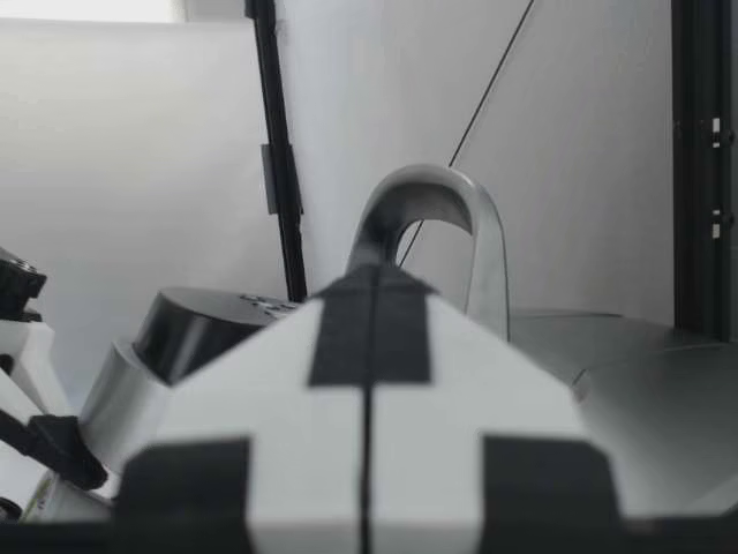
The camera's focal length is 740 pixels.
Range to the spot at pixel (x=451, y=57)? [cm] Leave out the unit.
57.1
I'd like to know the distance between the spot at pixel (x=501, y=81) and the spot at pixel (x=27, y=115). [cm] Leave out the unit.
58.8
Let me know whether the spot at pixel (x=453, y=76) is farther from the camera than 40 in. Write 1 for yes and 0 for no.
0
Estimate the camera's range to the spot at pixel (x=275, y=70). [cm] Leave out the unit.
82.2
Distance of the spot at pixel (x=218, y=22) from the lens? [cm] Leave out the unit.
83.0
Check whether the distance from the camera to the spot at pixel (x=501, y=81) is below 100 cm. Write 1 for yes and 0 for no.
1
